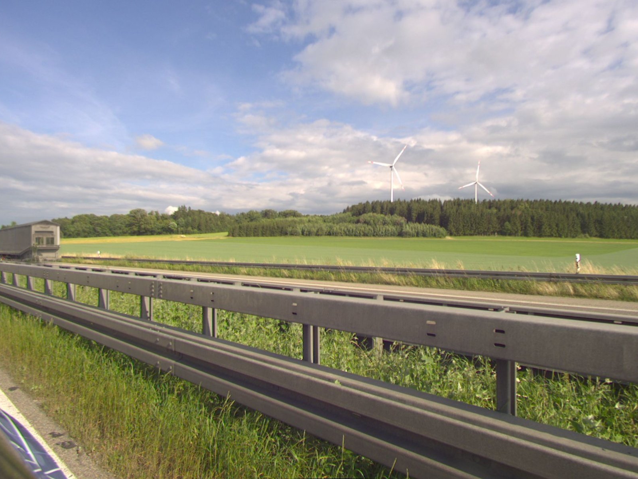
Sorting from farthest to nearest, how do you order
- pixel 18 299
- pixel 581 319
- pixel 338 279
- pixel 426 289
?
pixel 338 279 > pixel 426 289 > pixel 581 319 > pixel 18 299

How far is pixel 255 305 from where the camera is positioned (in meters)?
11.7

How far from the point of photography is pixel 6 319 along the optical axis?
21.4ft

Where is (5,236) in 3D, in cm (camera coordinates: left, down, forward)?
(3685, -40, 4855)

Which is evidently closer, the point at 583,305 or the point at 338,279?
the point at 583,305

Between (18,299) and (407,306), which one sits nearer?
(18,299)

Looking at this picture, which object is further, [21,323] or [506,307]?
[506,307]

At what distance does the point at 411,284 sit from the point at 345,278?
376cm

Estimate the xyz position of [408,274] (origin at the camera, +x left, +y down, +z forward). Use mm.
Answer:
(-4001, 1495, 17426)

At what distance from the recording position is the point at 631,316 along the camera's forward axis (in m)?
8.68

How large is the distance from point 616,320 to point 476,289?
6712mm

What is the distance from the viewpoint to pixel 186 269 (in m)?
30.3

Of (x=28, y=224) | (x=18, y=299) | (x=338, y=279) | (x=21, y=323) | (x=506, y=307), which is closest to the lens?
(x=21, y=323)

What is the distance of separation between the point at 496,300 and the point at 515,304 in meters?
0.72

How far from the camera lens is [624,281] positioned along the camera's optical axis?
12.1 m

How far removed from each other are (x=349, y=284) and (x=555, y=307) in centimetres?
922

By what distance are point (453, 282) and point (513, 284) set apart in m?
2.35

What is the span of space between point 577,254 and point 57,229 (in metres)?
46.4

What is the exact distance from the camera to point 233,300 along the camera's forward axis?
13.1m

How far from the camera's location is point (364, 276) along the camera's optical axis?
1907cm

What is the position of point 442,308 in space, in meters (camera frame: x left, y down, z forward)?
(-3.32, 1.79, 10.52)

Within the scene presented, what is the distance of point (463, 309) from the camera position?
33.7ft

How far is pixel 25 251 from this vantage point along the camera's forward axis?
41210mm
